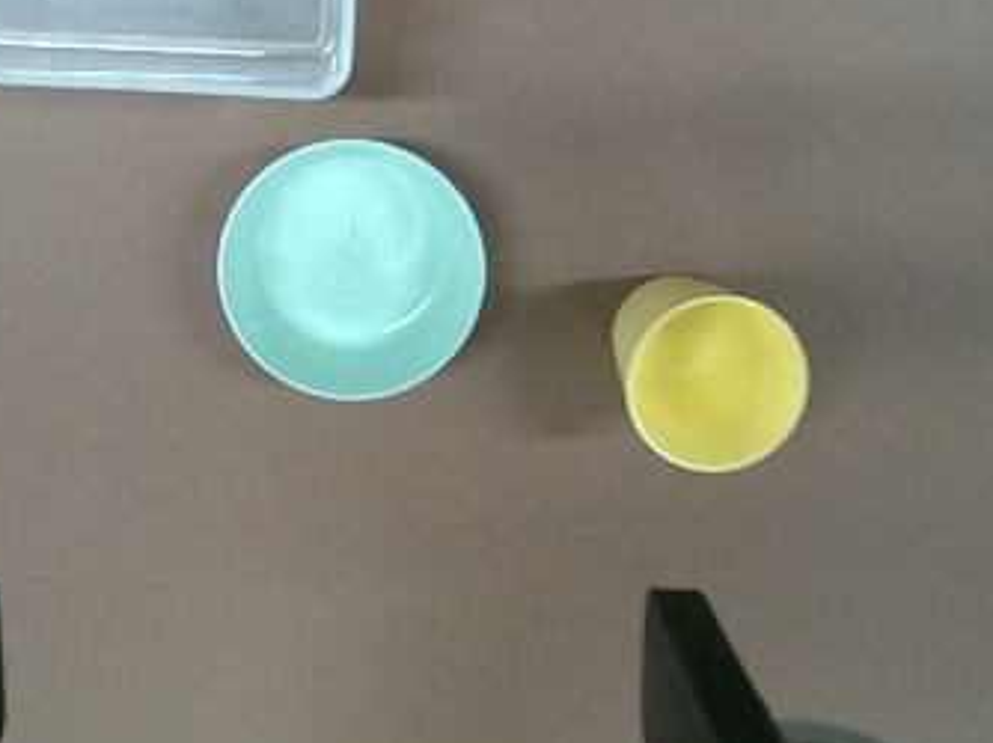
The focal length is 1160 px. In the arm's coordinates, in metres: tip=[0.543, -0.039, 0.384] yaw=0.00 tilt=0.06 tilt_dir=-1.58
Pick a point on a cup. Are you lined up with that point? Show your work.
Cup: pixel (712, 364)
Going straight down, the gripper lands at: (372, 233)
Gap right in the picture ≈ 0.160 m
Gap up in the picture ≈ -0.063 m
Picture right, in the arm's axes = (cos(yaw), sin(yaw)) = (cos(0.00), sin(0.00)) = (1.000, 0.000)
Picture up, in the arm's axes = (-sin(yaw), cos(yaw)) = (0.000, 1.000)
Move = gap right × picture right + gap up × picture up = 0.160 × (1.000, 0.000) + (-0.063) × (0.000, 1.000) = (0.160, -0.063) m
Goal = tip + move = (0.543, -0.039) + (0.160, -0.063) = (0.703, -0.102) m
Distance to move = √(0.160² + (-0.063)²) = 0.172 m
Lined up (within 0.02 m)? 0.172 ≥ 0.02, so no
